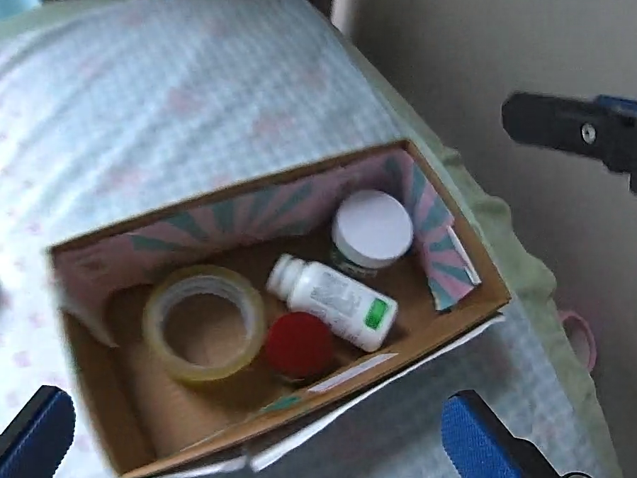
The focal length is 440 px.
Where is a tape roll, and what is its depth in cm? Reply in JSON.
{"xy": [198, 279], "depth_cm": 36.7}
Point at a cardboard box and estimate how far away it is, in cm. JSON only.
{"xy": [154, 423], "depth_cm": 34.2}
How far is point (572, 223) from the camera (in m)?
0.532
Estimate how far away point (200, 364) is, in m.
0.367
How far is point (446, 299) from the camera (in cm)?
38.2
